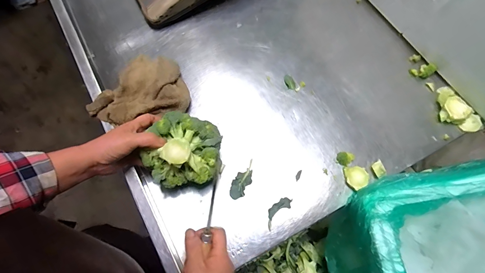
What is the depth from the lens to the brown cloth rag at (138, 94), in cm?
52.7
